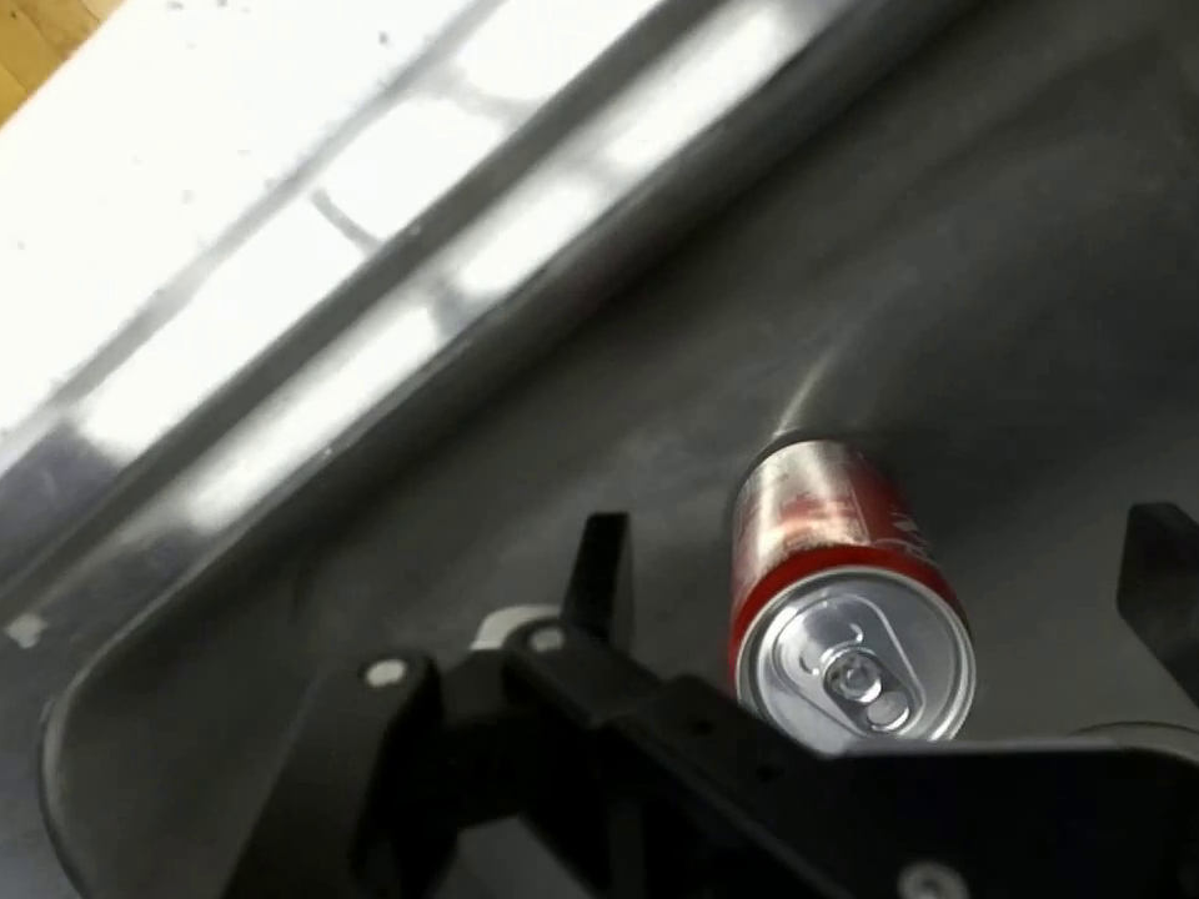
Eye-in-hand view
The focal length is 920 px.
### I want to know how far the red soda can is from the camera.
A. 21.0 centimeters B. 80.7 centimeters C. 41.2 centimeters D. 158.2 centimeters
A.

